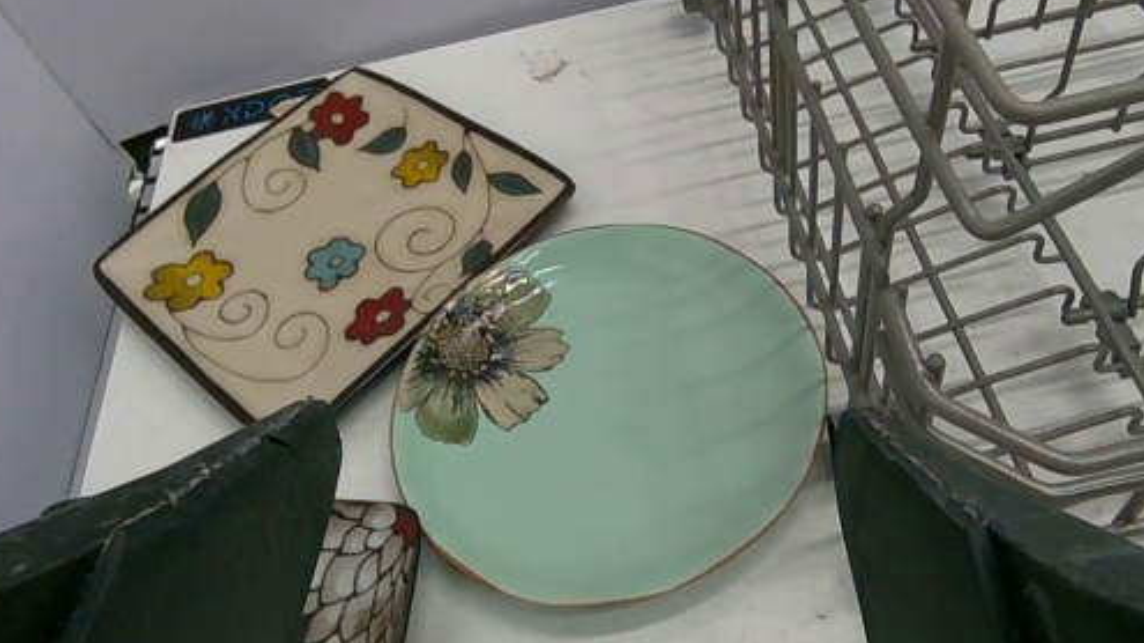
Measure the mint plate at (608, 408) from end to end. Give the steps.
Actual size: about 19.7 cm
Edge pixels: (426, 533), (791, 298)
Size in pixels = sqrt((791 - 426)^2 + (533 - 298)^2) = 434 px
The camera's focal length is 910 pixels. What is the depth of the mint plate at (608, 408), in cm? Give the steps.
Depth = focal length * actual size / size in pixels = 910 * 19.7 / 434 = 41.3 cm
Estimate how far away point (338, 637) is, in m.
0.35
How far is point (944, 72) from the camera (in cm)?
21.9
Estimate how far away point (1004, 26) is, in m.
0.52
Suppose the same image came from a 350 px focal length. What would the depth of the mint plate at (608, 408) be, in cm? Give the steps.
Depth = focal length * actual size / size in pixels = 350 * 19.7 / 434 = 15.9 cm
